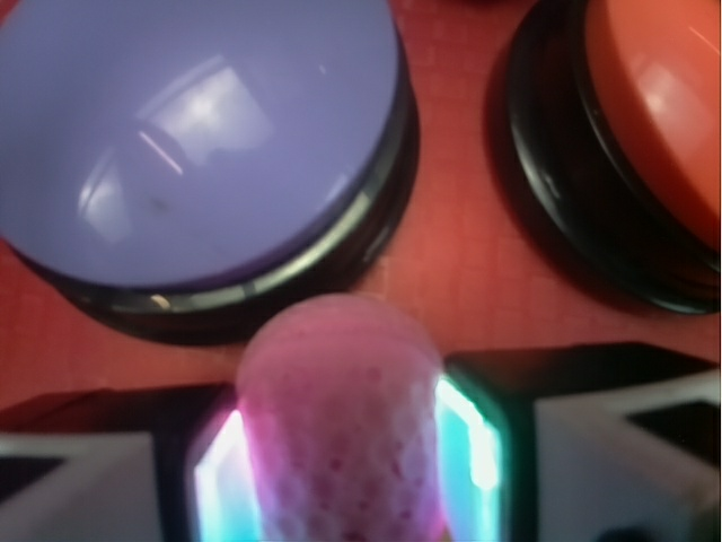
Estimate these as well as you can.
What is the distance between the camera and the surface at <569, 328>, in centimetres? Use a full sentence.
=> In this image, the depth of the surface at <569, 328> is roughly 8.3 cm.
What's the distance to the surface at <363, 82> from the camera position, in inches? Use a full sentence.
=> From where the picture was taken, the surface at <363, 82> is about 2.1 in away.
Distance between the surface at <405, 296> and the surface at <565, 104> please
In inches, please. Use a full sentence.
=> The surface at <565, 104> lies at a distance from the surface at <405, 296> of about 1.9 in.
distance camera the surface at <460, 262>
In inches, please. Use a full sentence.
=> In camera coordinates, the surface at <460, 262> has a depth of 3.3 in.
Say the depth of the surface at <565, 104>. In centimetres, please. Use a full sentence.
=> The surface at <565, 104> sits 6.7 cm from the camera.
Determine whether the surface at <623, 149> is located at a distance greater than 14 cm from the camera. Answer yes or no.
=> No
